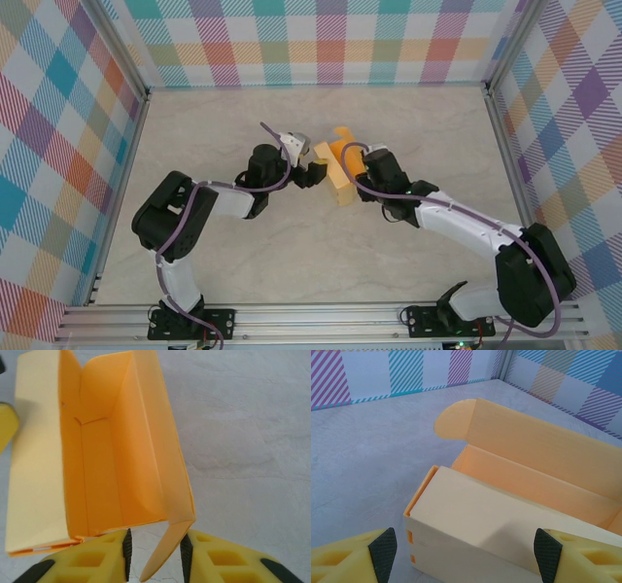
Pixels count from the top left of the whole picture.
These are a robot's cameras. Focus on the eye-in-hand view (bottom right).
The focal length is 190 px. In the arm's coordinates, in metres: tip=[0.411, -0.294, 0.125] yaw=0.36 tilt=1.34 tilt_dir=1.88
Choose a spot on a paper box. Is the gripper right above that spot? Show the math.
Paper box: at (505, 515)
Spot straight below the gripper: (463, 543)
Gap right in the picture ≈ 0.023 m
Gap up in the picture ≈ 0.015 m
Picture right, in the arm's axes = (cos(yaw), sin(yaw)) = (cos(0.36), sin(0.36)) = (0.936, 0.352)
Picture up, in the arm's axes = (-sin(yaw), cos(yaw)) = (-0.352, 0.936)
Move = gap right · picture right + gap up · picture up = 0.023 · (0.936, 0.352) + 0.015 · (-0.352, 0.936) = (0.016, 0.022) m
New position = tip + move = (0.411, -0.294) + (0.016, 0.022) = (0.427, -0.272) m
Length of the move = √(0.016² + 0.022²) = 0.027 m
Lined up (within 0.02 m)? 0.027 ≥ 0.02, so no
